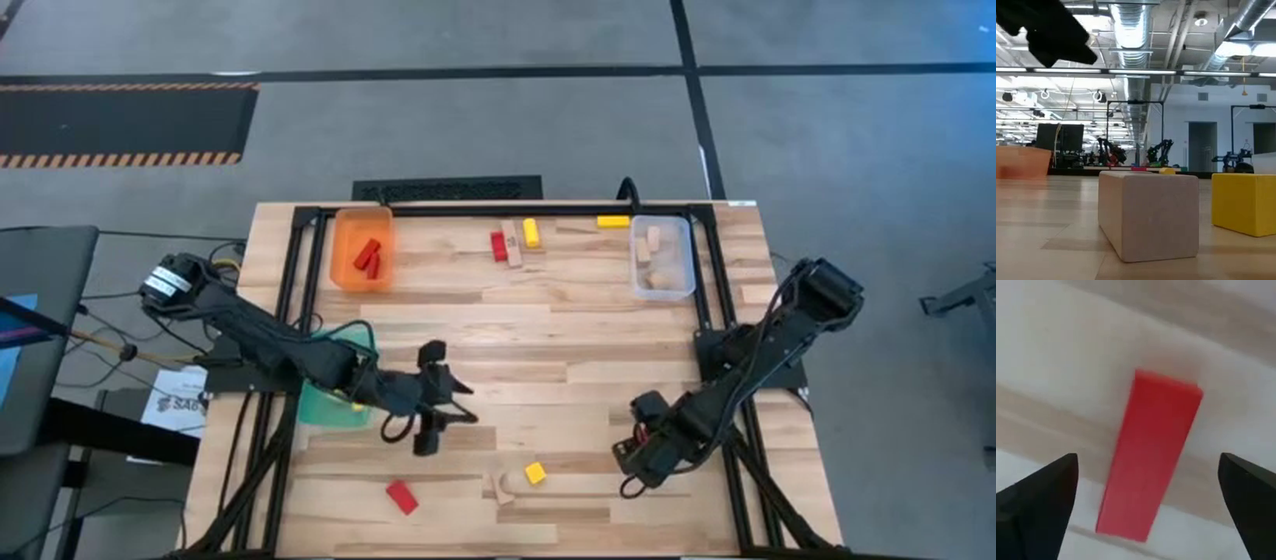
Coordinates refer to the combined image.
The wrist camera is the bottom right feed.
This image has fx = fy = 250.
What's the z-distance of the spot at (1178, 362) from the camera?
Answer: 118 mm.
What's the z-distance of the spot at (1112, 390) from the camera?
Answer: 125 mm.
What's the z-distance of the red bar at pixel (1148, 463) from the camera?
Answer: 124 mm.
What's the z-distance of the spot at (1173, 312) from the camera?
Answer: 109 mm.
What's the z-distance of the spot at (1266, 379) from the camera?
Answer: 120 mm.
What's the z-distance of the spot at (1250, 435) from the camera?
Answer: 133 mm.
